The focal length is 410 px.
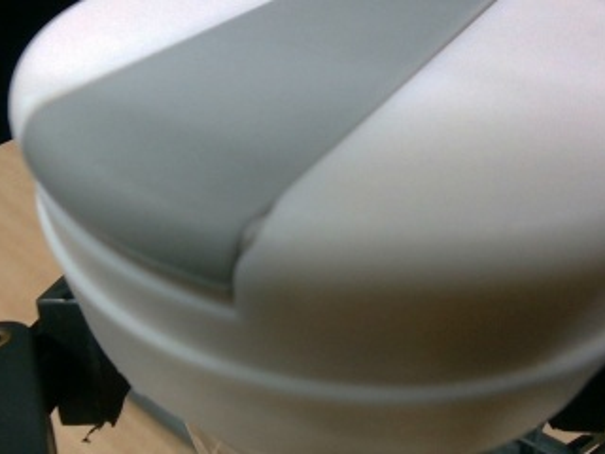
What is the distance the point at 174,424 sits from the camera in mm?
231

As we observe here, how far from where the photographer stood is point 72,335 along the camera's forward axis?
6.9 cm

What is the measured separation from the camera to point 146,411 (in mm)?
236

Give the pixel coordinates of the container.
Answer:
(363, 207)

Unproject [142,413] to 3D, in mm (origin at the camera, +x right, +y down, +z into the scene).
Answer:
(-95, 110, 236)

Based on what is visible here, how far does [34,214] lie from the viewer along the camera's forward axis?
0.370m

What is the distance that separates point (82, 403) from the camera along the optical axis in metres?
0.072

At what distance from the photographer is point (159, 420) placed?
233mm

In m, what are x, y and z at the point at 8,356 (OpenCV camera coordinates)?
(-0.044, 0.019, 0.058)

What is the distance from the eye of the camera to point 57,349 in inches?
2.74

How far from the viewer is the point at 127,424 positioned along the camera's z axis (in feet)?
0.758
